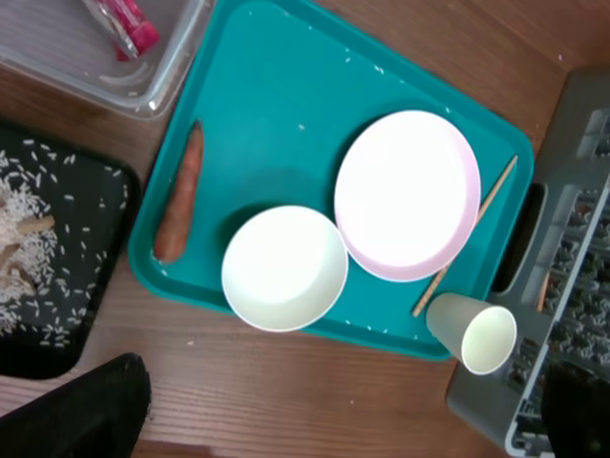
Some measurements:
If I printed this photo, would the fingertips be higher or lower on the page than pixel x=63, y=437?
higher

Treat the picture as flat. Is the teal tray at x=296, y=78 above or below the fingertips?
above

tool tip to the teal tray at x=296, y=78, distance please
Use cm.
35.7 cm

